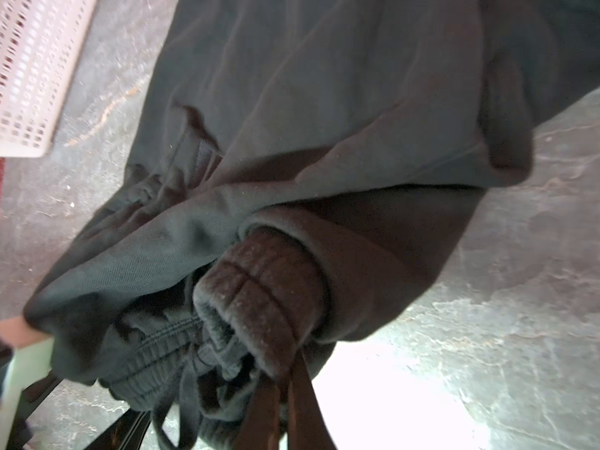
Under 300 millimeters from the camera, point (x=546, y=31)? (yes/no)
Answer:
yes
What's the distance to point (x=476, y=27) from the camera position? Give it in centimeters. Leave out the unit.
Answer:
13.9
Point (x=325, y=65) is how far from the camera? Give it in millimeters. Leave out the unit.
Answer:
160
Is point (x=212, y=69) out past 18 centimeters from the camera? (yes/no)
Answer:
yes
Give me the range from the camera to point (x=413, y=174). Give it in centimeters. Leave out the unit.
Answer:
14.3
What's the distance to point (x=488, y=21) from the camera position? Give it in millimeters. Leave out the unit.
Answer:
142
